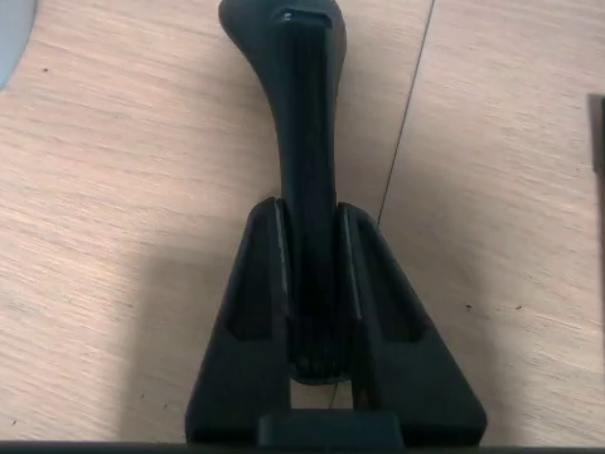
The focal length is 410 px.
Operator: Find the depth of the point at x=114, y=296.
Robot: approximately 13.9 cm
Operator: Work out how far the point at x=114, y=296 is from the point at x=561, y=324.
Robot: approximately 15.4 cm
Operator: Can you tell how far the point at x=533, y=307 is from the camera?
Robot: approximately 14.5 cm
